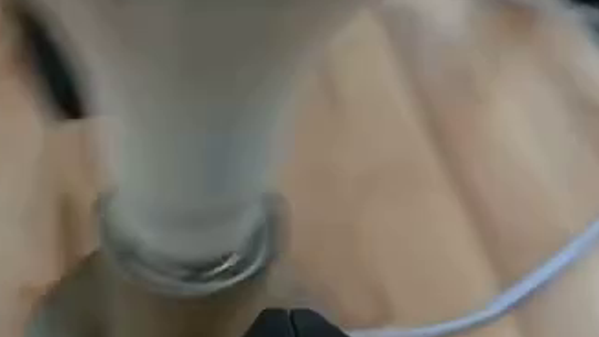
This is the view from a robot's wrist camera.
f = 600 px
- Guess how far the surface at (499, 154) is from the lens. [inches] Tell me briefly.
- The surface at (499, 154) has a depth from the camera of 11.4 inches.
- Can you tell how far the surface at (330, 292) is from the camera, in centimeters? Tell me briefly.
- The range from the camera to the surface at (330, 292) is 21.3 centimeters.
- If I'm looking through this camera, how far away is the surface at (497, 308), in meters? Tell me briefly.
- In camera coordinates, the surface at (497, 308) has a depth of 0.221 meters.
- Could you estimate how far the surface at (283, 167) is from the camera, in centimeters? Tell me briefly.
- The surface at (283, 167) is at a depth of 25.9 centimeters.
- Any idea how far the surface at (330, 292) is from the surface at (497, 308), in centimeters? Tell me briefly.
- Straight-line distance, the surface at (330, 292) to the surface at (497, 308): 6.2 centimeters.
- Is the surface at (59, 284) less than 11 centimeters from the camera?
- No.
